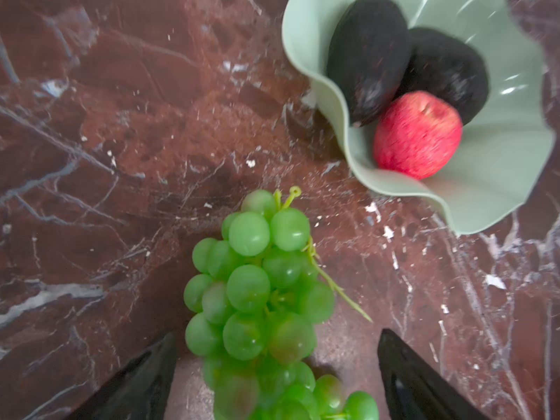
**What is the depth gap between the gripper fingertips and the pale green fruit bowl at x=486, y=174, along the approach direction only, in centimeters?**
11.8 cm

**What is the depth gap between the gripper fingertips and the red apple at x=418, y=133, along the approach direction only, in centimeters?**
10.1 cm

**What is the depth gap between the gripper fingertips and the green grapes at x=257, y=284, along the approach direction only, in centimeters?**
1.5 cm

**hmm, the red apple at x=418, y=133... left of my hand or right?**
right

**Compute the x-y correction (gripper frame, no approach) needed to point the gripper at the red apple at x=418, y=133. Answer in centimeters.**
right: 9.8 cm, then up: 5.9 cm

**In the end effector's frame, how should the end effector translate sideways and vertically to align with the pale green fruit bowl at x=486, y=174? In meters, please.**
right: 0.172 m, then up: 0.026 m

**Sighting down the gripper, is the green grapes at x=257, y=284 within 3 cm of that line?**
yes

